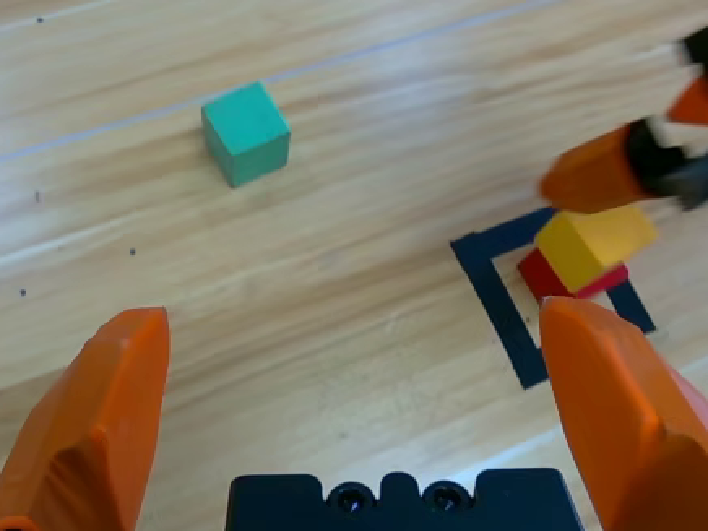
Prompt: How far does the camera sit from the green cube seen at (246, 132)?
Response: 37.9 centimeters

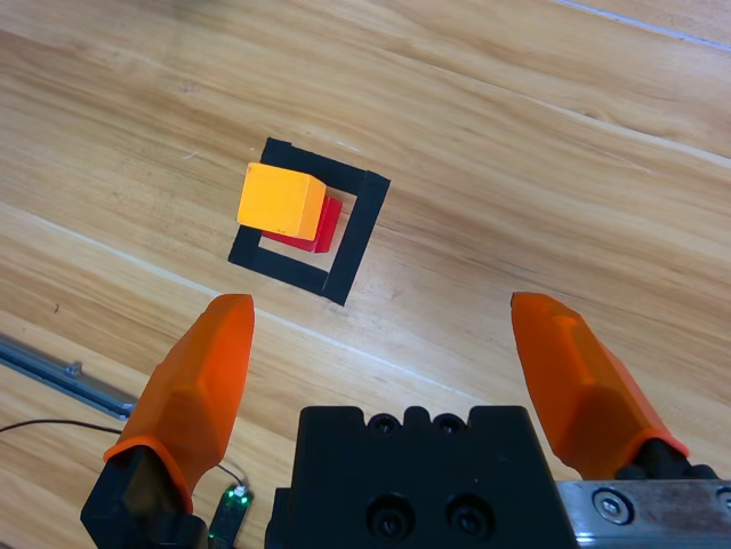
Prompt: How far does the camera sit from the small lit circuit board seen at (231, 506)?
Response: 36.5 centimeters

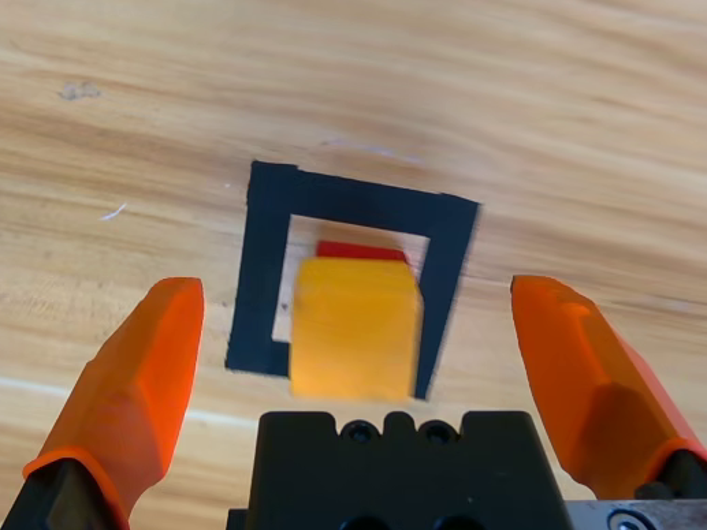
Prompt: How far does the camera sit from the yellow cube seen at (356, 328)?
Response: 17.0 centimeters

